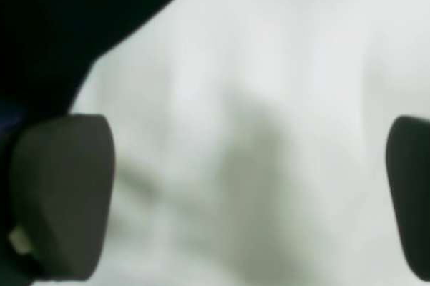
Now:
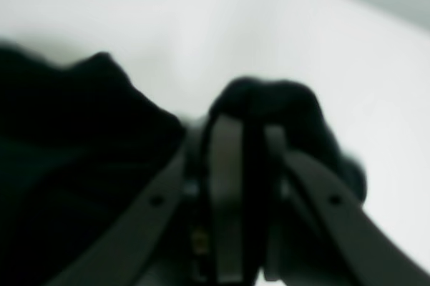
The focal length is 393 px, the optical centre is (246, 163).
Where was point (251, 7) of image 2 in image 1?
out of view
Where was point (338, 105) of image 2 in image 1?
out of view
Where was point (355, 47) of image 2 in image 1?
out of view
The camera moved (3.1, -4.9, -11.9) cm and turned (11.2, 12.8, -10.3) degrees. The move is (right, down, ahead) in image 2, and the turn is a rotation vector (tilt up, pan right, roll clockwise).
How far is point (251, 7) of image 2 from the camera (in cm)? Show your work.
Same point in image 1: out of view, so can't triangulate
Depth ≈ 43.0 cm
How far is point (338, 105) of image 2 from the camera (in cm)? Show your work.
Same point in image 1: out of view, so can't triangulate
Depth ≈ 40.1 cm
